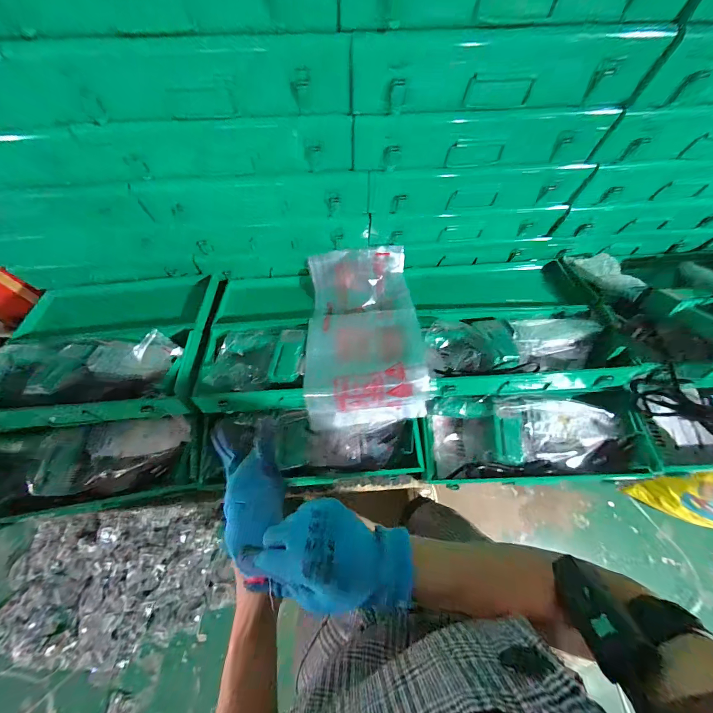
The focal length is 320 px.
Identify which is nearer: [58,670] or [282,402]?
[282,402]

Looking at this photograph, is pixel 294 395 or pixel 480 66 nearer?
pixel 480 66

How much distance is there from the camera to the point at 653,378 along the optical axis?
1.749 ft

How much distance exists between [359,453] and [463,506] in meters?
0.837

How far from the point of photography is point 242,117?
1.352 feet

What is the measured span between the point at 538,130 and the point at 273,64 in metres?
0.352

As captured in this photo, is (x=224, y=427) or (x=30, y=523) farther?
(x=30, y=523)

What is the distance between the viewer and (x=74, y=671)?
38.69 inches

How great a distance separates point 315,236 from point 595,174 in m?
0.472

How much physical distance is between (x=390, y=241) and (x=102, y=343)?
555 mm

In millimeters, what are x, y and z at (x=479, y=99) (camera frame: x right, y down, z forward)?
(151, -317, 392)

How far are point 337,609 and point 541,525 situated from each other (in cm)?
120.4

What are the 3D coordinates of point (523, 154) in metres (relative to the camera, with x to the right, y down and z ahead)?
(0.246, -0.296, 0.468)

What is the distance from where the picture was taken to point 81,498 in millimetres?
513

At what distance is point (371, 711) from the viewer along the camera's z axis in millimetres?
193

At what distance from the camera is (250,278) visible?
0.671 metres

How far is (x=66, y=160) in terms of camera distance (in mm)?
457

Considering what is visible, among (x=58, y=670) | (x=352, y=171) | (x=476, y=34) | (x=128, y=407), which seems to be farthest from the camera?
(x=58, y=670)

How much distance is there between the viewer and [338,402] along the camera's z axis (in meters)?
0.514

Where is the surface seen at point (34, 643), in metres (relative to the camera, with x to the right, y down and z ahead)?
(-1.021, 0.911, 1.009)

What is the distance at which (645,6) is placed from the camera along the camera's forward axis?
32.6 centimetres

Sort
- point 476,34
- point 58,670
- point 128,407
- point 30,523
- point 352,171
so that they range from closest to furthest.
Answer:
point 476,34 → point 352,171 → point 128,407 → point 58,670 → point 30,523

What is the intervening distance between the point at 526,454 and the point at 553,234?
1.391 ft
